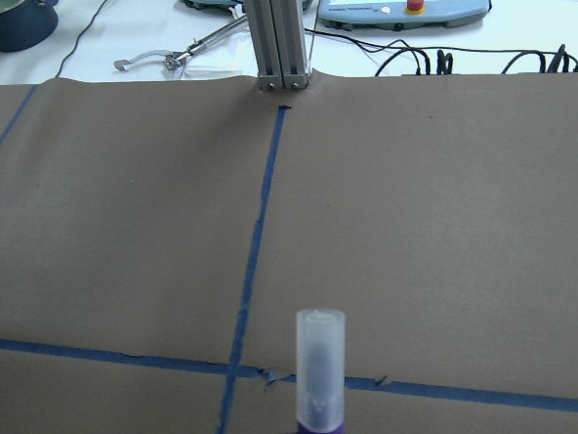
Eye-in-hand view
(1) Checking: how far is the spot at pixel (205,372) from the spot at pixel (94,177), in inches? Reply in plain English.
Solution: Between the spot at pixel (205,372) and the spot at pixel (94,177), the distance is 11.8 inches.
(2) Where along the depth axis is the spot at pixel (267,393), counting from the camera, in inches? Reply in plain English.
Solution: The picture puts the spot at pixel (267,393) at a depth of 15.2 inches.
(3) Please report how much more distance separates the camera from the spot at pixel (464,171) than from the spot at pixel (531,408). [inches] Reply in plain English.
Solution: Subtracting the depth of the spot at pixel (531,408) from that of the spot at pixel (464,171) gives 5.5 inches.
(4) The spot at pixel (165,240) is further than the spot at pixel (205,372) by how much, in inches? Reply in plain English.
Solution: Taking the spot at pixel (205,372) as the reference, the spot at pixel (165,240) is farther away by 3.5 inches.
(5) Give the 3D distance separating the spot at pixel (127,179) and the spot at pixel (165,240). [inches] Reply in plain English.
Solution: Between the spot at pixel (127,179) and the spot at pixel (165,240), the distance is 4.5 inches.
(6) What's the distance between the spot at pixel (267,393) and the spot at pixel (531,408), in inches? Reply in plain English.
Solution: The spot at pixel (267,393) and the spot at pixel (531,408) sit about 8.3 inches from each other.
